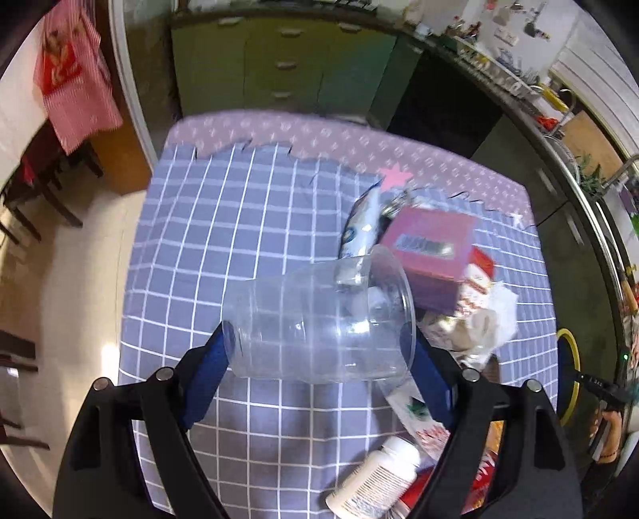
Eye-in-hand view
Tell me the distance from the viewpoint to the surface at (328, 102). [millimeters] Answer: Approximately 1359 millimeters.
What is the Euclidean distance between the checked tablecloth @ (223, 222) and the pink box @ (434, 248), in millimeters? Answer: Approximately 197 millimeters.
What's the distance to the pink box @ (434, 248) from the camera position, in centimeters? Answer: Approximately 17.8 centimeters.
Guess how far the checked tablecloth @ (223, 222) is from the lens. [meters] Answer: Approximately 0.233 meters.
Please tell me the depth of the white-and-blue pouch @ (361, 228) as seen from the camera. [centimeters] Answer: Approximately 22.7 centimeters.
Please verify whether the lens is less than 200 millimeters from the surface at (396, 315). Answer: Yes.
